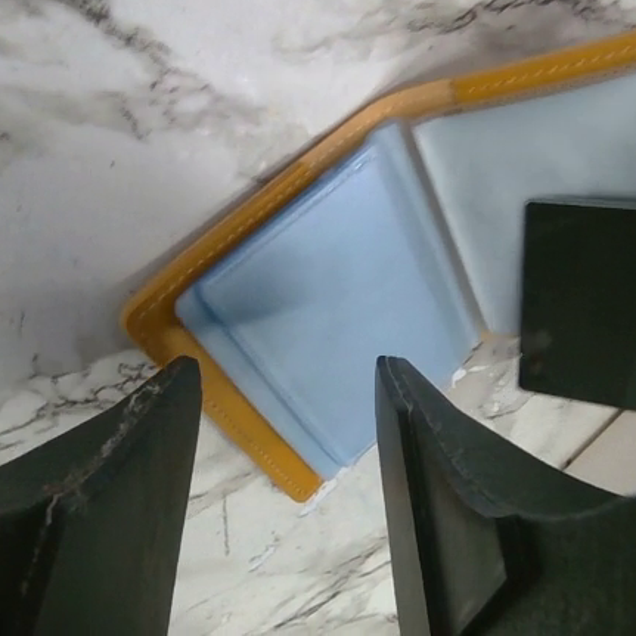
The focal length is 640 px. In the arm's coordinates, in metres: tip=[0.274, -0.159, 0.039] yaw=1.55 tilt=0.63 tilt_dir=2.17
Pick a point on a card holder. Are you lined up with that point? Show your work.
Card holder: at (599, 115)
Spot straight below the gripper: (250, 326)
Offset right in the image: about 0.075 m
Offset up in the image: about 0.053 m
Image right, in the arm's axes = (cos(yaw), sin(yaw)) = (cos(1.55), sin(1.55)) = (0.021, 1.000)
Image up, in the arm's axes = (-sin(yaw), cos(yaw)) = (-1.000, 0.021)
Move = offset right * image right + offset up * image up = 0.075 * (0.021, 1.000) + 0.053 * (-1.000, 0.021) = (-0.051, 0.076) m
New position = tip + move = (0.274, -0.159) + (-0.051, 0.076) = (0.223, -0.083) m
Length of the move = sqrt((-0.051)^2 + 0.076^2) = 0.092 m
Lined up (within 0.02 m)? 0.092 >= 0.02, so no
